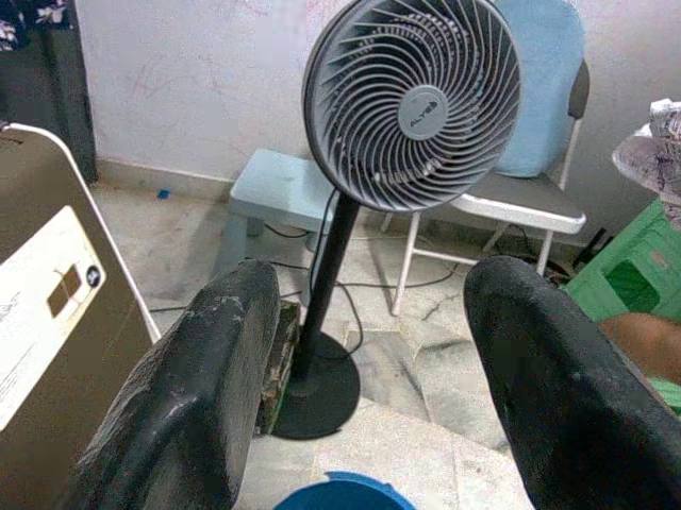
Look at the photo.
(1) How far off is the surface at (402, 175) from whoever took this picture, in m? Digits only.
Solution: 0.544
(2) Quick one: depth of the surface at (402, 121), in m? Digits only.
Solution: 0.501
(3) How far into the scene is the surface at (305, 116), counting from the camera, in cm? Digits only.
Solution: 48.3
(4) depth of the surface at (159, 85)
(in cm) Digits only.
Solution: 119.1
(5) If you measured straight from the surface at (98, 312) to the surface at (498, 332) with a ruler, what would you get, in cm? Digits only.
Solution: 24.0
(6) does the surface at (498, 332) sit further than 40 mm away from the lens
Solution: Yes
